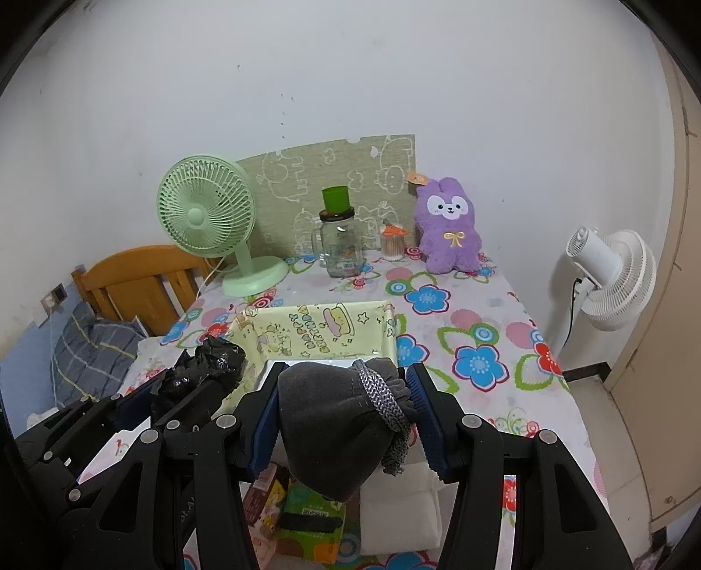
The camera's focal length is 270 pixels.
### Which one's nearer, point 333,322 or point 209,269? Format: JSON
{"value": "point 333,322"}

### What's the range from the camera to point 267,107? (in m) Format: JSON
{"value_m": 0.502}

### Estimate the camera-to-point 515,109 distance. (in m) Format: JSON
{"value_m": 0.438}

